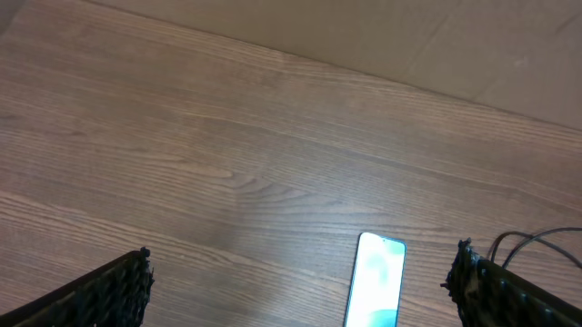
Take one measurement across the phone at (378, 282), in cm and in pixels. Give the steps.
Physical span ≈ 7.4 cm
Endpoints: (353, 279), (400, 285)
Apparent span = √((400 − 353)² + (285 − 279)²) = 47 px
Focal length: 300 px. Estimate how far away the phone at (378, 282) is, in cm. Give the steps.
Distance = focal length × physical span ÷ apparent span = 300 × 7.4 ÷ 47 = 47.2 cm
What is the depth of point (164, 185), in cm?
47.3
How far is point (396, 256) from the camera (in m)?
0.463
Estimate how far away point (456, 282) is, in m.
0.092
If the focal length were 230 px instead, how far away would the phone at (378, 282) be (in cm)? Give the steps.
Distance = focal length × physical span ÷ apparent span = 230 × 7.4 ÷ 47 = 36.2 cm
